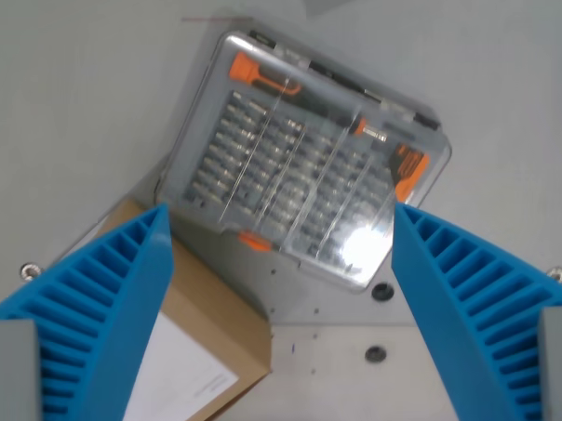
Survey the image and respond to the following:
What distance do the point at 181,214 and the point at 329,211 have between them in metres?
0.11

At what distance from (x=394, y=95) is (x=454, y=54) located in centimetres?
4.6

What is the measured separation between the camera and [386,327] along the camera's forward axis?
1.529 ft

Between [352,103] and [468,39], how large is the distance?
87 mm

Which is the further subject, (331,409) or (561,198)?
(331,409)

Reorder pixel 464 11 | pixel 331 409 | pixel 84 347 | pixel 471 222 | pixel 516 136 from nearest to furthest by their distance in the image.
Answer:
1. pixel 84 347
2. pixel 464 11
3. pixel 516 136
4. pixel 471 222
5. pixel 331 409

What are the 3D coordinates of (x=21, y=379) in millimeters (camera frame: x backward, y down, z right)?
(-85, 25, -39)

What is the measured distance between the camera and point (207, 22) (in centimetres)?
37.0

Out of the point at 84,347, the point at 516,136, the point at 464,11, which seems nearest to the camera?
the point at 84,347

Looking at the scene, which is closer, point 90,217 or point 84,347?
point 84,347

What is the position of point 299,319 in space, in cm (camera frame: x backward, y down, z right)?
(-46.1, 9.0, 1.5)

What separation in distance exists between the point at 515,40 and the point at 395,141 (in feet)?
0.33

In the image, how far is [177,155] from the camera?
0.39m

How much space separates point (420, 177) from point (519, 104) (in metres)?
0.09

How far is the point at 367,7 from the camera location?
368 mm

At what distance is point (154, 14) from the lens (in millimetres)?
368

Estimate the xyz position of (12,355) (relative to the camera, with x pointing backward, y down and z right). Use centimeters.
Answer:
(-8.7, 2.2, -4.1)

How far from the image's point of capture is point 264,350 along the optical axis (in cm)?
42.1

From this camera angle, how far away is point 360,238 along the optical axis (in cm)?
40.8

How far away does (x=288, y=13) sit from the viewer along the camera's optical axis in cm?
36.9

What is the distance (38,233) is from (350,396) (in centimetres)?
29.1

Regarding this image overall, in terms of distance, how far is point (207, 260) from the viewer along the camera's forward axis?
0.44 m
